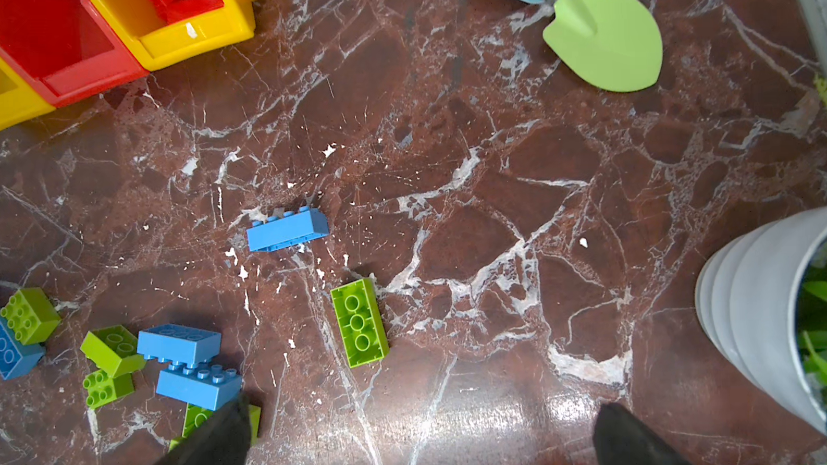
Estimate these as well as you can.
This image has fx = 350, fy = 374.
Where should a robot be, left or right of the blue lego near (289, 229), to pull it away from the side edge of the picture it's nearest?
Right.

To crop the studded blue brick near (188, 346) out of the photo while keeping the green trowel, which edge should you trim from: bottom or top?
Bottom.

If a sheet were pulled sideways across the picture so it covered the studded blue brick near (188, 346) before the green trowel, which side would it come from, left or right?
Left.

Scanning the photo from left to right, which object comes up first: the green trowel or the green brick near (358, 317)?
The green brick.

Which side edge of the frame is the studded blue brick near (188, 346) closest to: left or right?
Left.

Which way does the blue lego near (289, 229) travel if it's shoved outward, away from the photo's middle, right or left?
Left.

